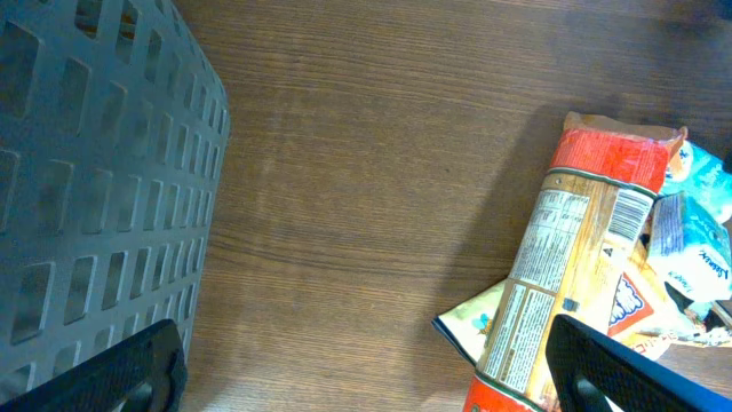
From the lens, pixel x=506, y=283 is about 31.4 cm away.
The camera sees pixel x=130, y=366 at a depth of 7.7 cm.
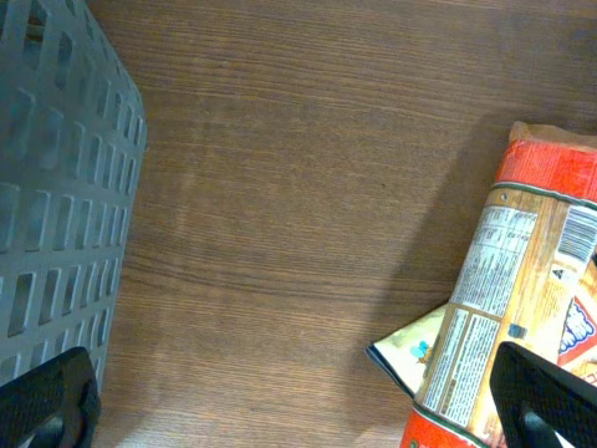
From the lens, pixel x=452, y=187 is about 34.6 cm away.
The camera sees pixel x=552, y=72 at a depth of 35.2 cm.
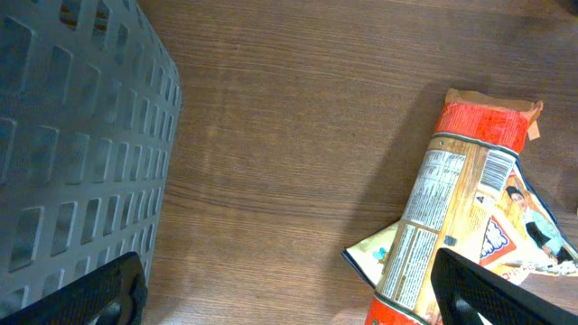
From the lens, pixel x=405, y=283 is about 27.9 cm away.
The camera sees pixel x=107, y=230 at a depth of 22.1 cm.
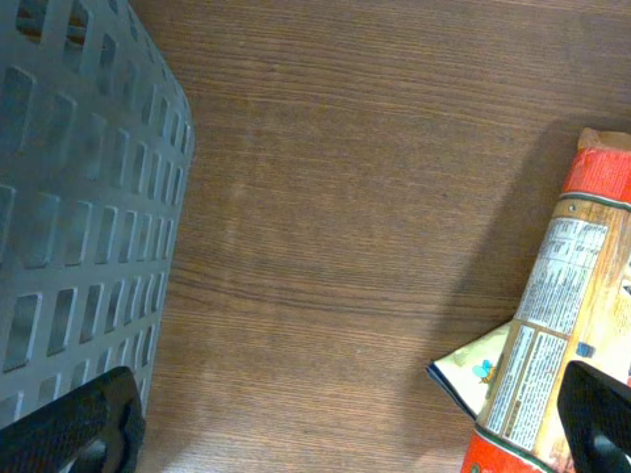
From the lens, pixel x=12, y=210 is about 16.5 cm away.
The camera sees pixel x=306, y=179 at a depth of 34.9 cm.
